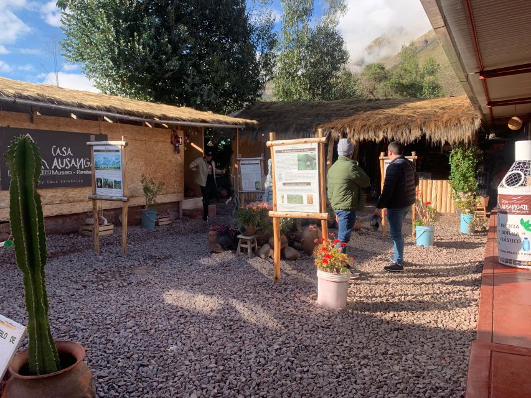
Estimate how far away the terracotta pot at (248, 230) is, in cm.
630.5
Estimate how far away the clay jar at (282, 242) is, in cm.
621.5
